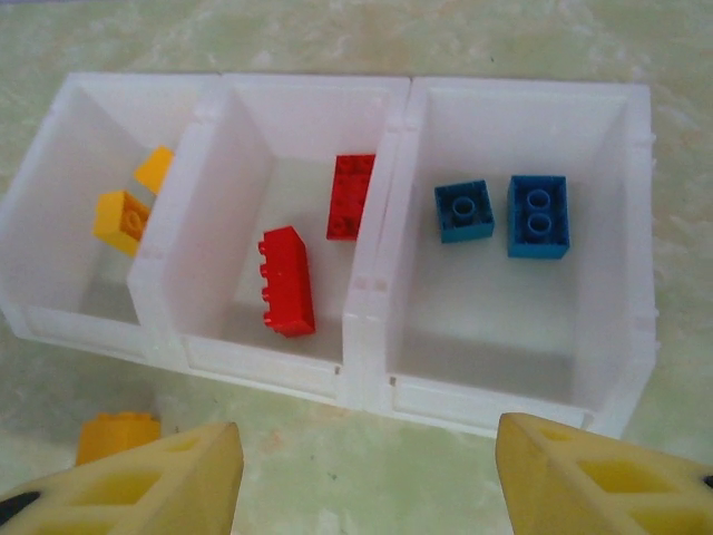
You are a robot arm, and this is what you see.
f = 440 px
Input: Suppose the red lego at (287, 292) is dragged straight away from the blue brick at (464, 208). Which way does it move in the camera's view, left or right?
Output: left
Input: If the blue brick at (464, 208) were shoved sideways into the yellow brick at (152, 172), which side of the blue brick at (464, 208) would take the hit, left or right, as the camera sees it?
Output: left
Input: Reading this image like a line of English text, which would you reach first, the yellow brick at (152, 172) or the red lego at (287, 292)?
Output: the yellow brick
